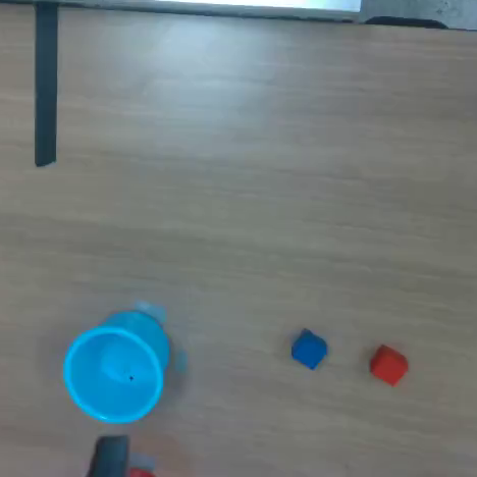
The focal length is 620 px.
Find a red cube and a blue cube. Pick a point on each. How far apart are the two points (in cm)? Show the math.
Red cube: pixel (388, 364), depth ≈ 59.5 cm
Blue cube: pixel (309, 349), depth ≈ 60.7 cm
Gap in the image plane ≈ 7.3 cm
Depth gap = 60.7 − 59.5 = 1.2 cm
Straight-line distance = √(gap in the image plane² + depth gap²) = √(7.3² + 1.2²) = 7.4 cm
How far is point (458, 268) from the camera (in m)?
0.589
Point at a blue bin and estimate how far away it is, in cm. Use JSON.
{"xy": [115, 371], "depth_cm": 67.7}
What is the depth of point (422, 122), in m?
0.568
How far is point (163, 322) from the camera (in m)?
0.659
